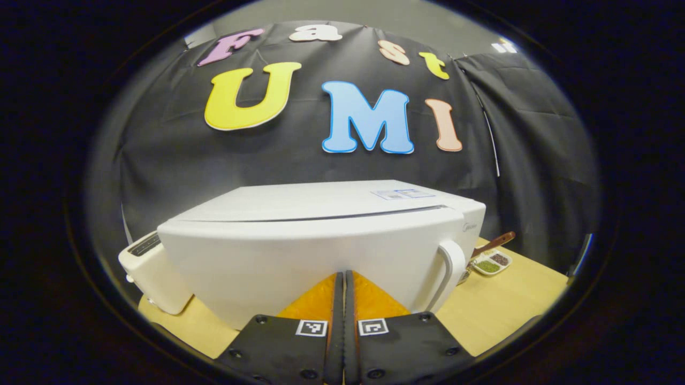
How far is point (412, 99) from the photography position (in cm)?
59.6

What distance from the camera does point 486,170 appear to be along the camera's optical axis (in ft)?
2.312

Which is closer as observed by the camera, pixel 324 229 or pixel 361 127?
pixel 324 229

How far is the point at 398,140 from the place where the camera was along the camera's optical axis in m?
0.587

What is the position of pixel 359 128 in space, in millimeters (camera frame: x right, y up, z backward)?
(57, 264, -545)

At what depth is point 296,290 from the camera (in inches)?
5.45

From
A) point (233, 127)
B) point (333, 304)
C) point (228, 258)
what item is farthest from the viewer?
point (233, 127)

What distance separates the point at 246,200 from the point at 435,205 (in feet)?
0.848

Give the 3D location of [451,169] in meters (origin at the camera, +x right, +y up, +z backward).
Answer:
(0.495, 0.137, -0.656)

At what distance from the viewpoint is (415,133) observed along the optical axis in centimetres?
60.8

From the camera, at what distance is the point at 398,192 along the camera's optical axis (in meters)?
0.259

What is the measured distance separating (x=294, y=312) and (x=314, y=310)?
0.041ft

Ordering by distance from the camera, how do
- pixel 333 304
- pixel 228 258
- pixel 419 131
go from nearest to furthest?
1. pixel 333 304
2. pixel 228 258
3. pixel 419 131

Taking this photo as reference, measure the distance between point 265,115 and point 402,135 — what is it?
49.3cm

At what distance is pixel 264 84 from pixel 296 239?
1.953 feet

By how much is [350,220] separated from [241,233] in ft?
0.307

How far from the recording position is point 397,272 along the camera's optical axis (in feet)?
0.506

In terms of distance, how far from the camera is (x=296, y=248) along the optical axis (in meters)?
0.127

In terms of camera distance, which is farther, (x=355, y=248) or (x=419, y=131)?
(x=419, y=131)

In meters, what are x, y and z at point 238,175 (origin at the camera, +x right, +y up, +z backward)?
(-0.317, 0.073, -0.448)

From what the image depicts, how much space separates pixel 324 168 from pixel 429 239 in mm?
438

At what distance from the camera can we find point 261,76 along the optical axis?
0.406 metres

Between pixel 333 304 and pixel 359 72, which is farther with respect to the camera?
pixel 359 72
